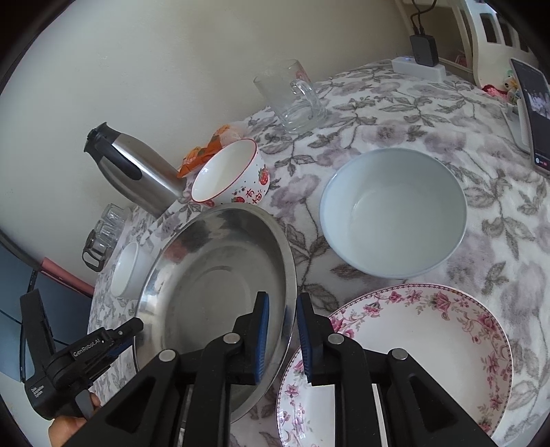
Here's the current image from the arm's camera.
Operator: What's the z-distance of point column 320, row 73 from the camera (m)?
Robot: ~0.413 m
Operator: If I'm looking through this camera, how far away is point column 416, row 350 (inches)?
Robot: ~4.7 in
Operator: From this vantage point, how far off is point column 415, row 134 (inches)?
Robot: ~8.0 in
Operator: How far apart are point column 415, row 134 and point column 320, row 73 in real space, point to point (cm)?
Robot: ~37.5 cm
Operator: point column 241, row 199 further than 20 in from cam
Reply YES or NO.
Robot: NO
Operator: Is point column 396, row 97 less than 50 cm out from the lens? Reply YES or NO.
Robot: YES
